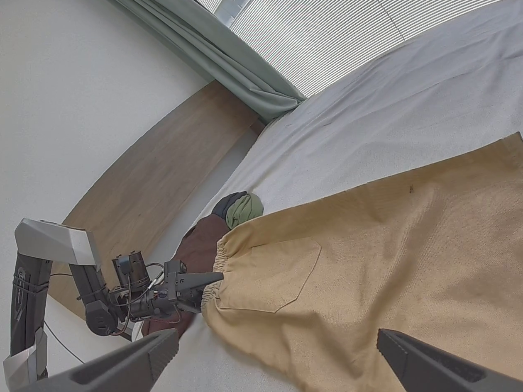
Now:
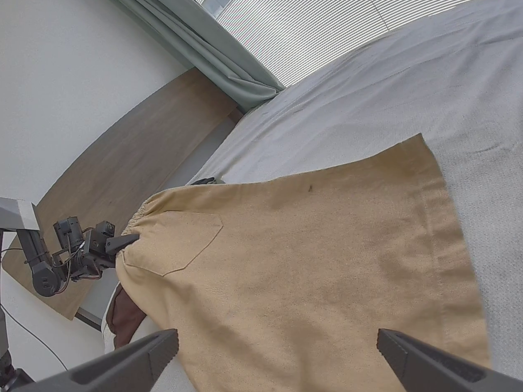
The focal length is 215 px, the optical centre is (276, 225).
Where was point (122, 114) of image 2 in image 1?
[147, 128]
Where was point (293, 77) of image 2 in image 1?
[313, 87]
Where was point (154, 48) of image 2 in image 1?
[174, 62]
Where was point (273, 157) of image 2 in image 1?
[309, 172]
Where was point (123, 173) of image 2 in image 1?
[151, 186]
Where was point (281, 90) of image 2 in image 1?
[302, 100]
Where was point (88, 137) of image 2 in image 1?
[114, 151]
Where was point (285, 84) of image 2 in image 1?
[306, 94]
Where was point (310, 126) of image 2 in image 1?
[344, 141]
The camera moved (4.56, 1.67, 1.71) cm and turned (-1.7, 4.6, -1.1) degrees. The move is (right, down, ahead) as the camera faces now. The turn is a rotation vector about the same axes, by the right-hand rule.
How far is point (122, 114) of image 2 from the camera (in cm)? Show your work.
Same point in image 1: (147, 128)
Lens distortion: too large to triangulate
Estimated depth ~ 88.1 cm
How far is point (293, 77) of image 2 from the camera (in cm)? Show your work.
Same point in image 1: (313, 87)
Lens distortion: too large to triangulate
Estimated depth ~ 111.1 cm
